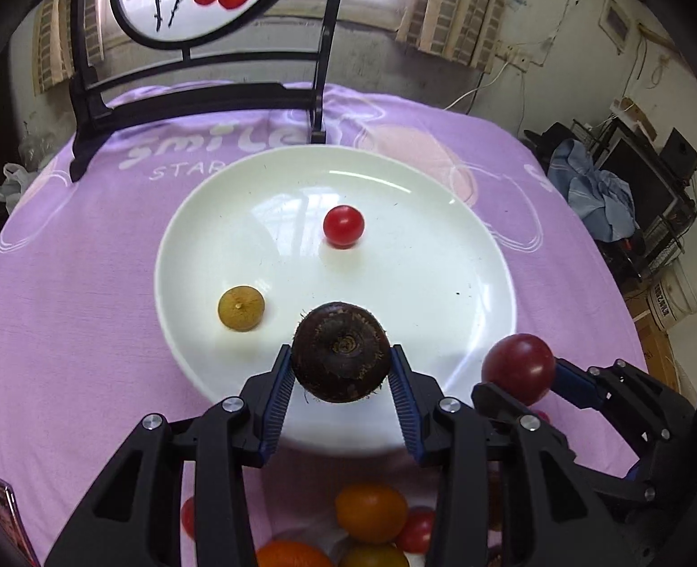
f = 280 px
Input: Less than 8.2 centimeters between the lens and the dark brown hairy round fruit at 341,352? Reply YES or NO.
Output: NO
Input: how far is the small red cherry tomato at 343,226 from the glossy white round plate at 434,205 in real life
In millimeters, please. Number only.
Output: 105
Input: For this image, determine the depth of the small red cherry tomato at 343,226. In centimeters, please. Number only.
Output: 19.5
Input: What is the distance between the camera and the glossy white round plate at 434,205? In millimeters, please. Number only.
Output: 245
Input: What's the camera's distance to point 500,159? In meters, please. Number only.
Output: 0.365
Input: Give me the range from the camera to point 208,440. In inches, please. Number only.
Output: 2.3
